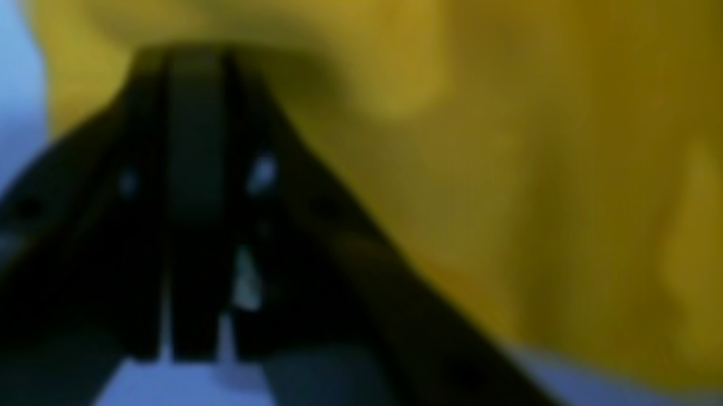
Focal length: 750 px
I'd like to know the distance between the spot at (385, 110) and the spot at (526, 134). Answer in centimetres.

2.4 centimetres

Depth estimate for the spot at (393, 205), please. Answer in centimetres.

13.5 centimetres

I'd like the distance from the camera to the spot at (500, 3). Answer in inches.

4.9 inches

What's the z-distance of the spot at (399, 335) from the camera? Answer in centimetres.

7.1 centimetres

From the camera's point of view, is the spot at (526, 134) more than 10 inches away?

no

